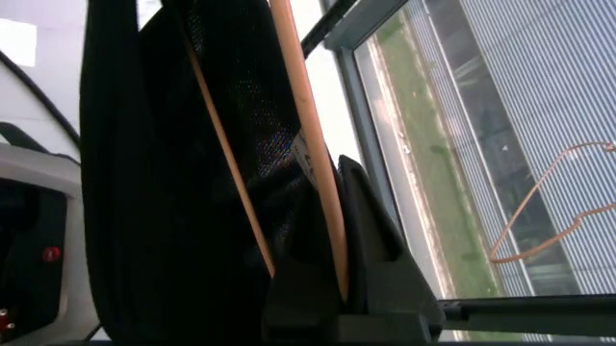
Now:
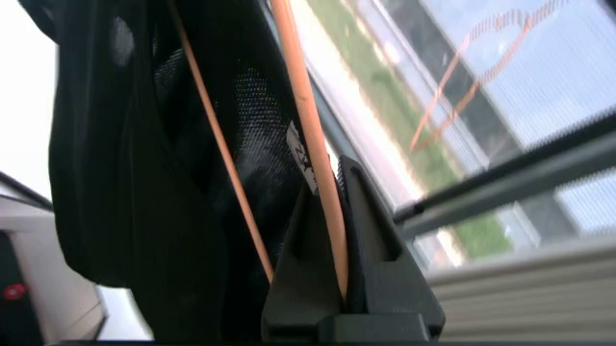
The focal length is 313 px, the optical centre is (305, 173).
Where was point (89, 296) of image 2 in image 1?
hidden
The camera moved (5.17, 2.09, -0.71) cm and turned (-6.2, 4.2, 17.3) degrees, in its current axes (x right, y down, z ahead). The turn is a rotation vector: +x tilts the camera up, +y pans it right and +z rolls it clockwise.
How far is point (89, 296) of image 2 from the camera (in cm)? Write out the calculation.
Match in image 1: hidden, so can't triangulate
Estimated depth ≈ 74.6 cm
